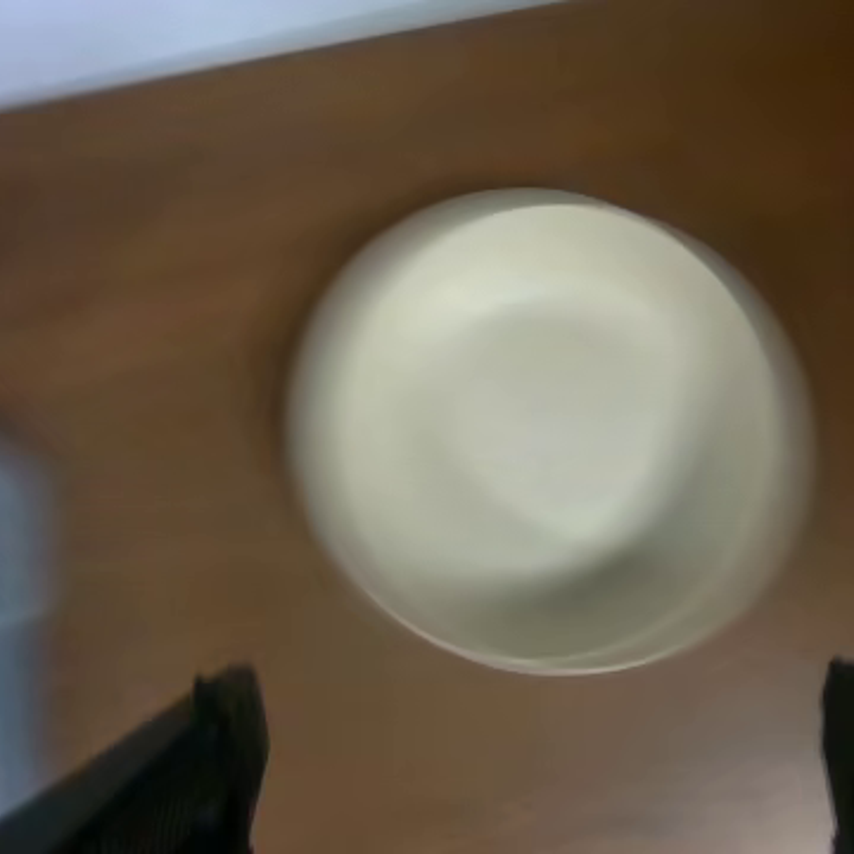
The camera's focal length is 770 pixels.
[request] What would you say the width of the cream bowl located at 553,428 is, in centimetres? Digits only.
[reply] 26
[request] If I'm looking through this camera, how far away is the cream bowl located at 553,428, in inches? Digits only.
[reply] 15
